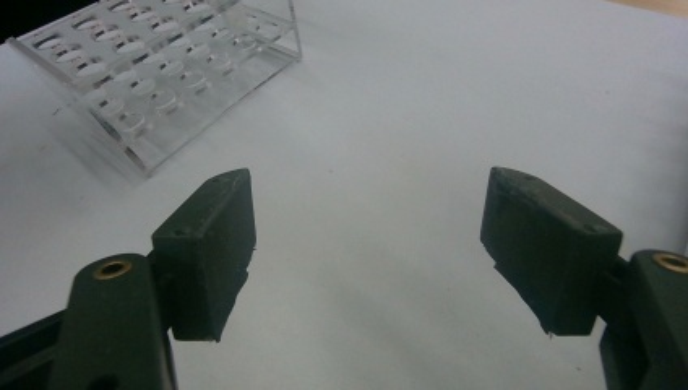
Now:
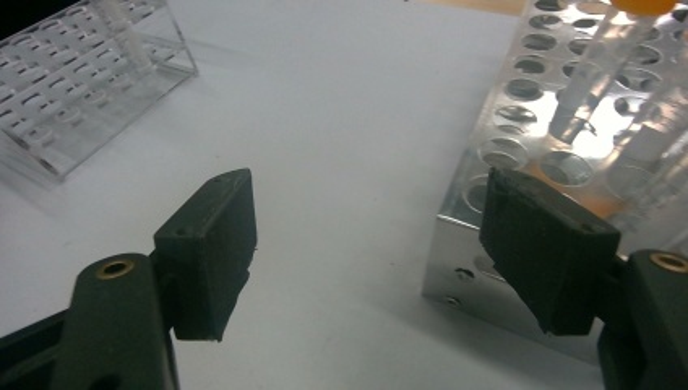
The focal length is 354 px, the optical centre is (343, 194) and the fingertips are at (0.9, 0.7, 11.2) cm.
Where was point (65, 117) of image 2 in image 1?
[159, 103]
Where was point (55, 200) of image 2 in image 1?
[141, 197]
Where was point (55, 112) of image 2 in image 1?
[148, 95]
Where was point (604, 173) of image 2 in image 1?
out of view
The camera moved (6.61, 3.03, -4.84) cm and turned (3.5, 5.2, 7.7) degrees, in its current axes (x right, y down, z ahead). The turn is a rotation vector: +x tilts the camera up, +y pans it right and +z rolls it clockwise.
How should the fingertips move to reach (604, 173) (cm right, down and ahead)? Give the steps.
Same point in image 1: out of view, so can't triangulate
Depth ≈ 13.4 cm
Right of the camera = (x - centre x) · depth / focal length = (604 - 343) · 13.4 / 354 = 9.9 cm
Down from the camera = (y - centre y) · depth / focal length = (173 - 194) · 13.4 / 354 = -0.8 cm
From the fingertips = (right, down, depth) - fingertips = (9.9, -0.8, 13.4) - (0.9, 0.7, 11.2) = (9.0, -1.5, 2.2) cm
Between the fingers? no
